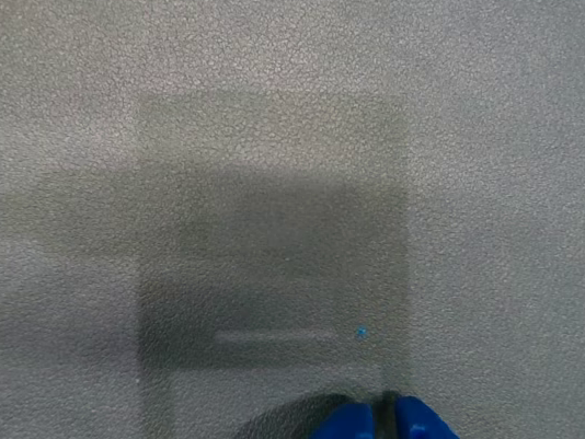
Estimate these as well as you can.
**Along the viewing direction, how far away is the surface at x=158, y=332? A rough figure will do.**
3 inches.

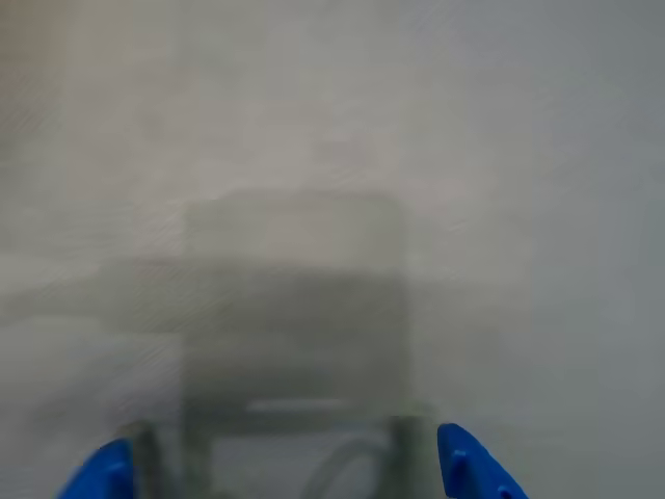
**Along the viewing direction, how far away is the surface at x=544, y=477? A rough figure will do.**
4 inches.

